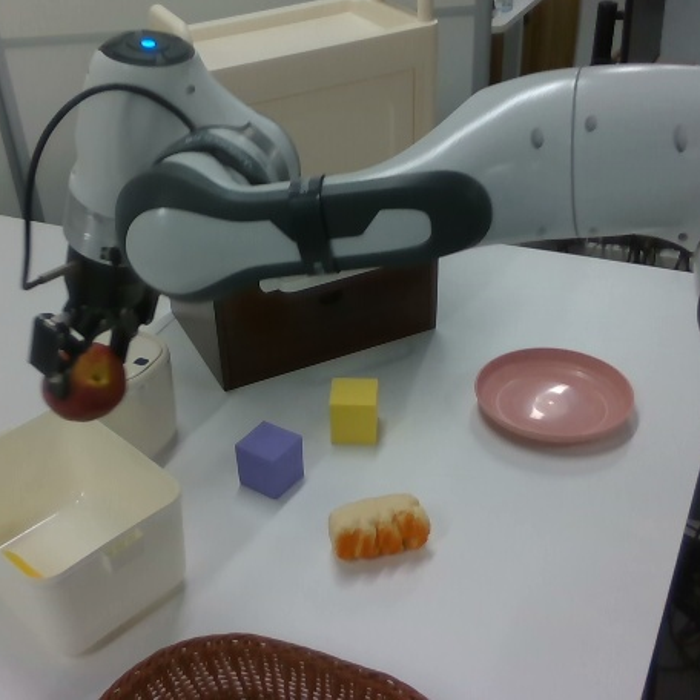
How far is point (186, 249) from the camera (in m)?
0.628
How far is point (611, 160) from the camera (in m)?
0.567
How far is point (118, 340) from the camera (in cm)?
93.1
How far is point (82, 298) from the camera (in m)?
0.814
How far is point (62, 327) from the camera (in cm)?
82.5
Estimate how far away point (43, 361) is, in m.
0.843
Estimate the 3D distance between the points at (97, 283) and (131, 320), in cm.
9.7
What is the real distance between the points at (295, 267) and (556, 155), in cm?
17.9
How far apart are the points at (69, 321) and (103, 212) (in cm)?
12.6
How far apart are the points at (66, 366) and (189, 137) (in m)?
0.268
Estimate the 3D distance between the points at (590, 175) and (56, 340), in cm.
46.0
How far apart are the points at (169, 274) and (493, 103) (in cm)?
24.1
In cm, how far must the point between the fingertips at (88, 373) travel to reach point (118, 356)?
3.8
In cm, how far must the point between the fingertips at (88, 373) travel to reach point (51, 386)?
5.4
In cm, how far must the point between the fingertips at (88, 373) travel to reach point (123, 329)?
5.6
